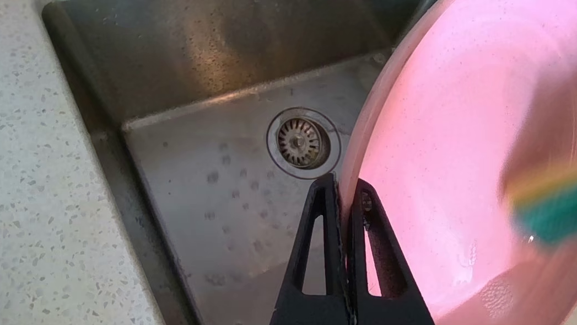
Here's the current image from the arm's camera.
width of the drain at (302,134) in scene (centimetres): 11
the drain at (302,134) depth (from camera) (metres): 0.55
